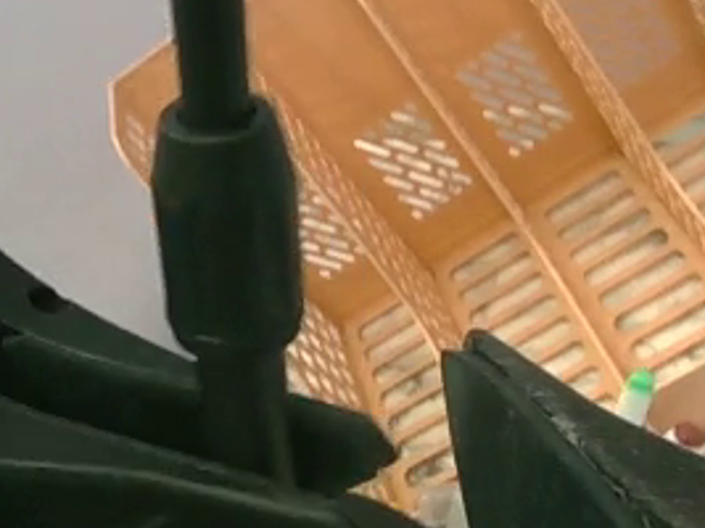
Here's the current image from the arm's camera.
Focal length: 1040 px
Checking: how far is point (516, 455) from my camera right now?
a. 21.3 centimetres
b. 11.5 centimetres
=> b
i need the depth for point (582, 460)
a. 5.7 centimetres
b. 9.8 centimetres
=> b
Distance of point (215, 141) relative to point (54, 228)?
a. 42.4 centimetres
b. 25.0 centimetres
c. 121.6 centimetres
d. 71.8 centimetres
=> d
